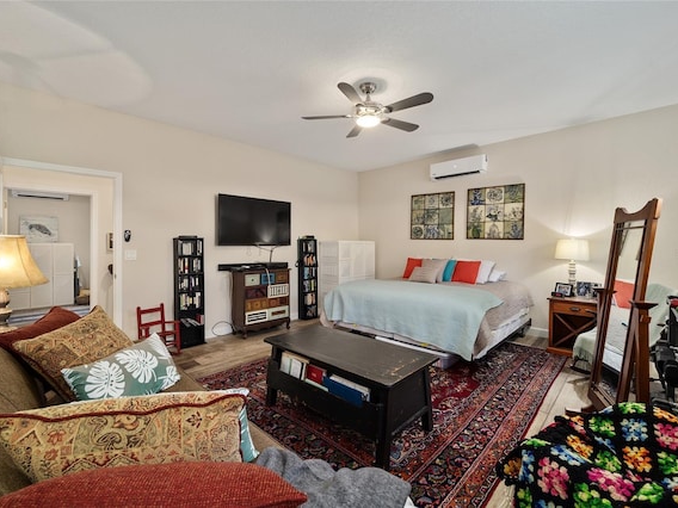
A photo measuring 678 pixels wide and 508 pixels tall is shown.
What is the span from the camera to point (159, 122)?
3593 millimetres

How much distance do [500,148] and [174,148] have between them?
423 centimetres

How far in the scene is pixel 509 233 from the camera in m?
4.33

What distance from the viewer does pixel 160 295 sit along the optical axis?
12.0 feet

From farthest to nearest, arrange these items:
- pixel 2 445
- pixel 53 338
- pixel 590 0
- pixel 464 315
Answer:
pixel 464 315 → pixel 590 0 → pixel 53 338 → pixel 2 445

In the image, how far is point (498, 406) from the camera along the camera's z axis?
7.62ft

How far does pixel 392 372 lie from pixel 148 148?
3.55 m

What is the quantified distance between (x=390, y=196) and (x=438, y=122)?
214 cm

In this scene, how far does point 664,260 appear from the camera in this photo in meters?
3.26

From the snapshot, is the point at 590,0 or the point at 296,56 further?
the point at 296,56

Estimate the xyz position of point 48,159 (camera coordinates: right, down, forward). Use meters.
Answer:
(-2.72, -0.89, 2.92)

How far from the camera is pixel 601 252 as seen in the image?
367 centimetres

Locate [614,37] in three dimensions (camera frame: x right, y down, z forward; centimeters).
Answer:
(186, -147, 214)

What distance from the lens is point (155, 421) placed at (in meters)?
0.75

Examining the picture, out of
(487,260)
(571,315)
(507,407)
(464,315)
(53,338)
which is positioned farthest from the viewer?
(487,260)

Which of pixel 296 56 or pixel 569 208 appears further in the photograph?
pixel 569 208

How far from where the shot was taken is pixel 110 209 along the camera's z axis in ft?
16.5

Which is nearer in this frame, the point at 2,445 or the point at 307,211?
the point at 2,445

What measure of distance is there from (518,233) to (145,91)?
180 inches

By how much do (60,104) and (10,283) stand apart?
2.01 m

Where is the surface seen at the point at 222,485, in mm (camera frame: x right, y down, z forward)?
(-201, 400, 542)

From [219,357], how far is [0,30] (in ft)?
9.92

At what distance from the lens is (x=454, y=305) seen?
2.96m
